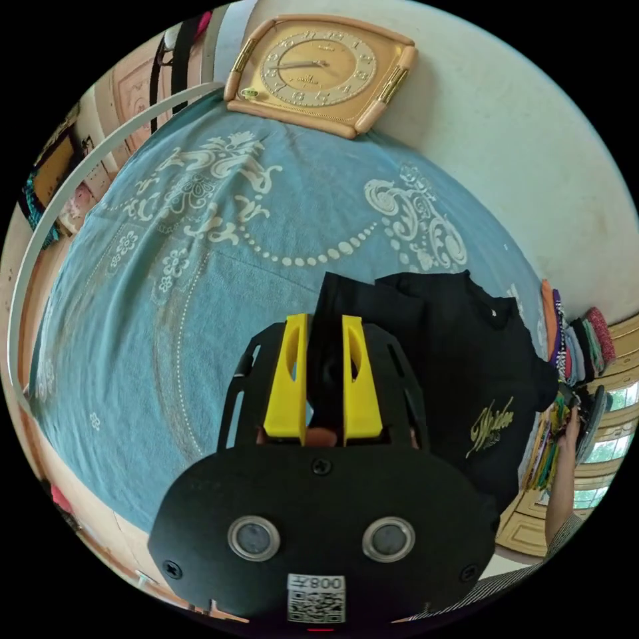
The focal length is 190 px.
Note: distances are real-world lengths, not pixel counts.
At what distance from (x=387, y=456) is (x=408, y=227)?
382 millimetres

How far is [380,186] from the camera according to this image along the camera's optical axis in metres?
0.321

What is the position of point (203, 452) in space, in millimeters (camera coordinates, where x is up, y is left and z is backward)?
(-153, 142, -166)

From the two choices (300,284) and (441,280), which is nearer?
(300,284)

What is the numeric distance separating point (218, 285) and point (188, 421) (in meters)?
0.170

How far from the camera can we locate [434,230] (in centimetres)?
33.7

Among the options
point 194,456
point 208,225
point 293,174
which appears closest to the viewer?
point 194,456

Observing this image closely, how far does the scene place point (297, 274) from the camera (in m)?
0.239

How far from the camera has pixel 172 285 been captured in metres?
0.194

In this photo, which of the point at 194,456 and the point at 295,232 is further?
the point at 295,232

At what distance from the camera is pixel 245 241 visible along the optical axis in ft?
0.753

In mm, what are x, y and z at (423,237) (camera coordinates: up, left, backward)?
(174, -207, -320)

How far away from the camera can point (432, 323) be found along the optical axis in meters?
0.269

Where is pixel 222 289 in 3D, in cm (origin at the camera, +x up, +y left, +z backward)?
(4.3, 12.2, -21.1)

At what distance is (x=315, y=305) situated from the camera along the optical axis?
236 mm

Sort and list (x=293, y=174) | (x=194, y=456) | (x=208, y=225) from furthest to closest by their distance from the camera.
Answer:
(x=293, y=174) > (x=208, y=225) > (x=194, y=456)

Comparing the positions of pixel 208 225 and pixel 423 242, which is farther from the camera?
pixel 423 242

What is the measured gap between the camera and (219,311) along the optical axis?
206 millimetres

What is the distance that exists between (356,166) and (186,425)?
0.547m

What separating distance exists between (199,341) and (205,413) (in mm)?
84

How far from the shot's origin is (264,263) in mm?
231

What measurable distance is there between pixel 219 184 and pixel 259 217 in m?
0.109

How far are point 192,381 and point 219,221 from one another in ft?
0.720
